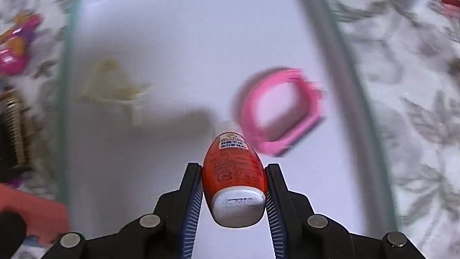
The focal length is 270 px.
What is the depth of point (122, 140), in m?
0.197
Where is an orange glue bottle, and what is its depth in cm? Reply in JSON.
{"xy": [234, 179], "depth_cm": 10.0}
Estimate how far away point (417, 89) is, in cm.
19.8
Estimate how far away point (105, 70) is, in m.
0.220
